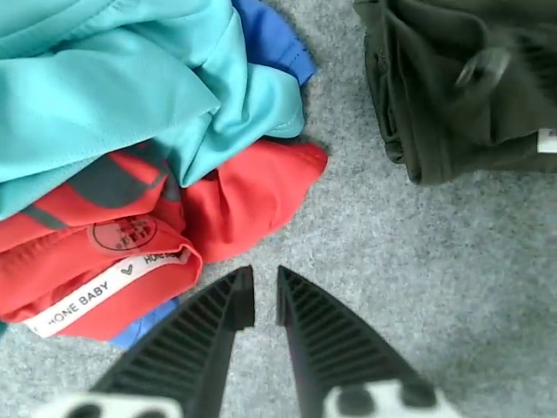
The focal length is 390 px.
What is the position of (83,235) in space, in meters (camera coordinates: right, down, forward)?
(-0.078, 0.011, 0.159)

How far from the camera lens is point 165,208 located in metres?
0.20

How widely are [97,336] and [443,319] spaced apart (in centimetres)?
19.5

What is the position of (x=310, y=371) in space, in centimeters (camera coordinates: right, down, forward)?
(0.7, 3.6, 8.6)

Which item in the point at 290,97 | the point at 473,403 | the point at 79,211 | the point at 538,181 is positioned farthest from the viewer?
the point at 473,403

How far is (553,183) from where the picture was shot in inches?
8.77

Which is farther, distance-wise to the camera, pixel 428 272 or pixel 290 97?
pixel 428 272

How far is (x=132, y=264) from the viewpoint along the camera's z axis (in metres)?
0.17

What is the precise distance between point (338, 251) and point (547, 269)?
0.405ft

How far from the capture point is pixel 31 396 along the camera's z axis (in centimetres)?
27.6

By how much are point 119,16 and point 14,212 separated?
8.9 cm

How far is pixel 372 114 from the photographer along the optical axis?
0.22m

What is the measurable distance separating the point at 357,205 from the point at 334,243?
2.7cm

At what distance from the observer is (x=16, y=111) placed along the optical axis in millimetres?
137

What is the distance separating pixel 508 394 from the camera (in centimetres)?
25.1

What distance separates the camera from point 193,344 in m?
0.09

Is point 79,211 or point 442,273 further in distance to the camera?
point 442,273

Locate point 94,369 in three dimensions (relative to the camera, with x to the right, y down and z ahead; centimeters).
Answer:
(-12.4, 10.9, 26.8)

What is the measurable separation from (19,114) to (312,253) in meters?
0.16

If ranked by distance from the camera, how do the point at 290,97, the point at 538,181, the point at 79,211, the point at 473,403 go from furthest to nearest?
1. the point at 473,403
2. the point at 538,181
3. the point at 290,97
4. the point at 79,211

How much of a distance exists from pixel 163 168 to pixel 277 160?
61 mm

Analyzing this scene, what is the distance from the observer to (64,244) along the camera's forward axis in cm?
15.5

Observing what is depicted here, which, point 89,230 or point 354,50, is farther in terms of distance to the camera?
point 354,50
